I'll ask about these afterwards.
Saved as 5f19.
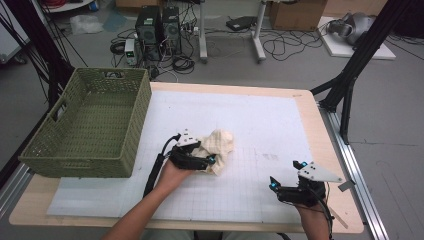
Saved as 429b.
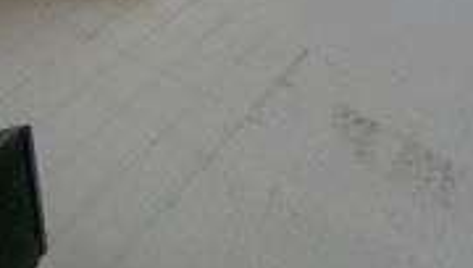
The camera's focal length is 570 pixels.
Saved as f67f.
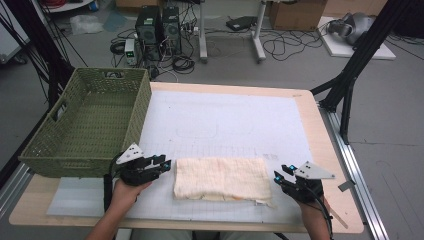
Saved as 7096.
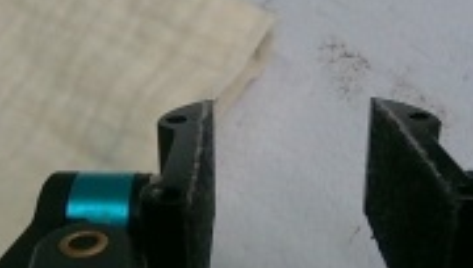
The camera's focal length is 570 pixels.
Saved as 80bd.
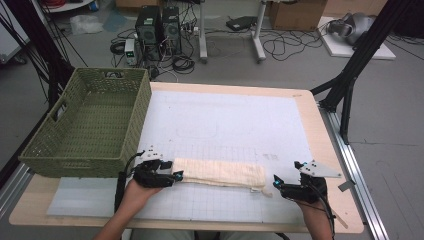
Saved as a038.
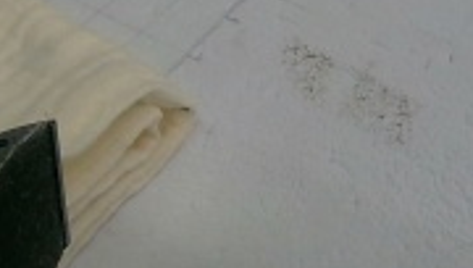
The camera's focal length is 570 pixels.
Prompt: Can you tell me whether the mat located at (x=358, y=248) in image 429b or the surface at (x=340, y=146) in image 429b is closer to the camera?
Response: the mat located at (x=358, y=248) in image 429b

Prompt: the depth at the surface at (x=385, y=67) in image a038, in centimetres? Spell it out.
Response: nineteen centimetres

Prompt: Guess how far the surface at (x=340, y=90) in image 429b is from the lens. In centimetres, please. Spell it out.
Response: twenty-two centimetres

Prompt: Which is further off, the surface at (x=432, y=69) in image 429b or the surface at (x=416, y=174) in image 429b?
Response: the surface at (x=432, y=69) in image 429b

